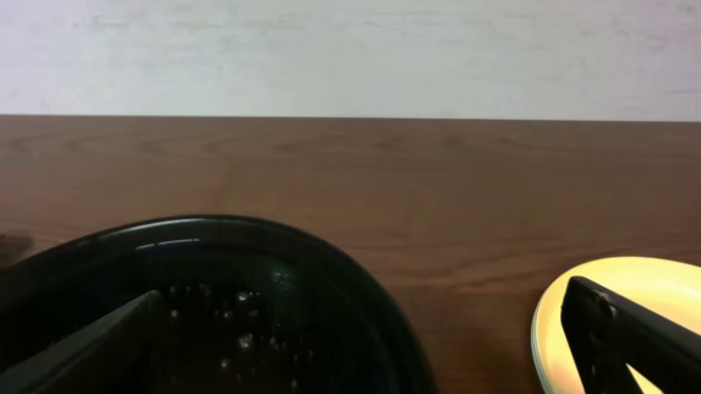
Relative to the end effector, the yellow plate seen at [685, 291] falls on the right.
The yellow plate lies ahead of the gripper tips, along the gripper axis, by 0.154 meters.
